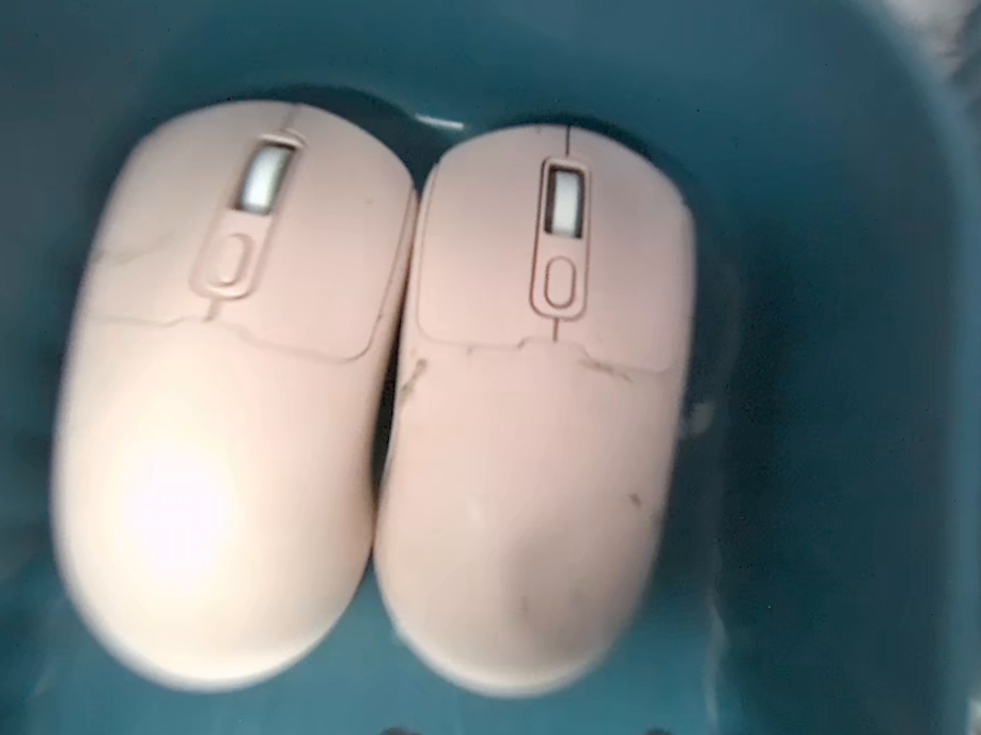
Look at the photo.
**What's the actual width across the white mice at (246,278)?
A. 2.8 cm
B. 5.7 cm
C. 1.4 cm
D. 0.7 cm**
B. 5.7 cm

